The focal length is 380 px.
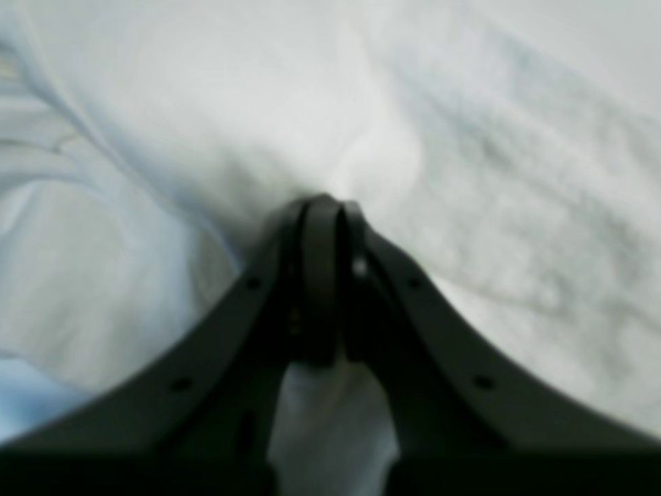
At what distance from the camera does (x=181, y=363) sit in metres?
0.065

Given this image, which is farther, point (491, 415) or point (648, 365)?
point (648, 365)

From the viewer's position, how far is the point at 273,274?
0.090m

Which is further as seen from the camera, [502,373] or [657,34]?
[657,34]

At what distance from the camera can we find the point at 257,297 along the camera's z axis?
0.271 feet

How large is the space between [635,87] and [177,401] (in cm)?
19.0

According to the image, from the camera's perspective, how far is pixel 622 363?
14.3 centimetres

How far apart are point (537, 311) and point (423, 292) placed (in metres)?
0.086

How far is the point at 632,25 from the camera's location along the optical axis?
144mm

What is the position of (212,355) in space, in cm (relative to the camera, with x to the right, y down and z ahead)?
(-2.1, 1.9, 6.7)

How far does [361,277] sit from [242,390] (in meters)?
0.040

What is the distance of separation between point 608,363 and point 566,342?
1.8 centimetres

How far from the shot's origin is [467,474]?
0.040m

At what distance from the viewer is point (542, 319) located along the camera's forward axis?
14.5 centimetres

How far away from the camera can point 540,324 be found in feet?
0.474

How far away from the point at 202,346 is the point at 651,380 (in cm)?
16.8

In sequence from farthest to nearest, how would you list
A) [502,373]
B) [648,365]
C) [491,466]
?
[648,365] → [502,373] → [491,466]

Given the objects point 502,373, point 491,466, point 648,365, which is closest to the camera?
point 491,466

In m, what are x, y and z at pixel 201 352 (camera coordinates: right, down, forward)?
(-0.023, 0.019, 0.068)

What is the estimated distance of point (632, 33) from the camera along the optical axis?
5.70 inches

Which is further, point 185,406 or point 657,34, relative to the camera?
point 657,34

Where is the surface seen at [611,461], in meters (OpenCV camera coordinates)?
(0.031, 0.023, 0.040)
